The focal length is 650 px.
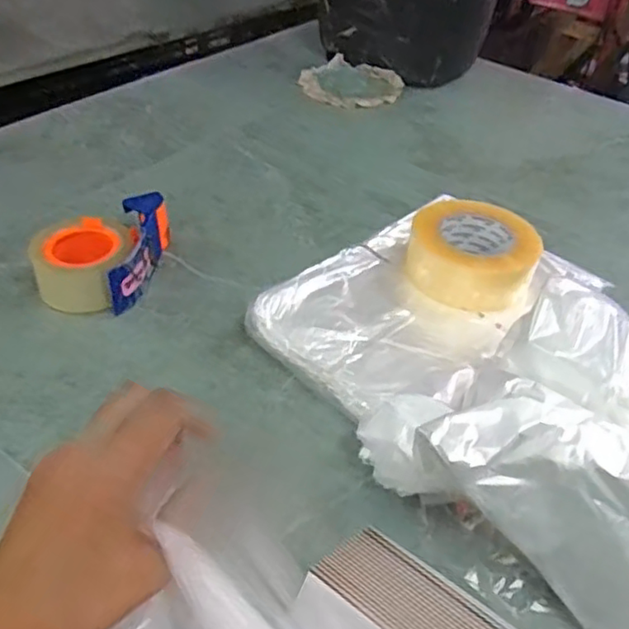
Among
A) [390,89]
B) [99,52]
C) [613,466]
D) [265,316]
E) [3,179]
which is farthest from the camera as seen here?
[99,52]

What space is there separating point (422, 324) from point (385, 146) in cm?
44.6

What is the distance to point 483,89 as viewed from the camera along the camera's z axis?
3.922 feet

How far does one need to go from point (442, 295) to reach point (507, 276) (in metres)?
0.069

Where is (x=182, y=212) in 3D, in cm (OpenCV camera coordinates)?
(-16.7, -12.8, 81.1)

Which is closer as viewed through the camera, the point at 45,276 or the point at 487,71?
the point at 45,276

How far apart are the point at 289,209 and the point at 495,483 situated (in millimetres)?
500

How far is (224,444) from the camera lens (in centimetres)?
54.3

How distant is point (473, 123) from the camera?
1.074 m

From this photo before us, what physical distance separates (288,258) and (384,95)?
52.5 centimetres

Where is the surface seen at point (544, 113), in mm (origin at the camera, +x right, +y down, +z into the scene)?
(402, -351, 1128)

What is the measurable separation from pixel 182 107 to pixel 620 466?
88.3 cm

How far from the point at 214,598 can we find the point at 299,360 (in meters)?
0.350

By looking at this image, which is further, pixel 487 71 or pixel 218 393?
pixel 487 71

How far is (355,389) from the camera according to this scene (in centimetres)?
56.4

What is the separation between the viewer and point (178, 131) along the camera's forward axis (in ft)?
3.219

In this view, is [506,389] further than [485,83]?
No

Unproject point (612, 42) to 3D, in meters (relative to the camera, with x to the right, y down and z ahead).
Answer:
(0.884, -0.808, 1.918)

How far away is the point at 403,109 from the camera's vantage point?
110.5 centimetres

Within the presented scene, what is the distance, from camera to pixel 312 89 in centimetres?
114.9

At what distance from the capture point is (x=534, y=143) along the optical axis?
1033 millimetres

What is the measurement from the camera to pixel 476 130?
41.57 inches

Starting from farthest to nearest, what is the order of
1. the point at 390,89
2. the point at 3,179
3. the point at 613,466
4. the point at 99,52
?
the point at 99,52, the point at 390,89, the point at 3,179, the point at 613,466
